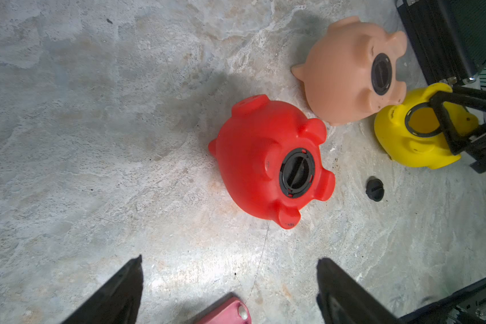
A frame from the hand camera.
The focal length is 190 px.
Prompt: tool tip to the yellow piggy bank at (x=408, y=132), distance please
Measure in m. Answer in JSON.
Response: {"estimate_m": 0.337}

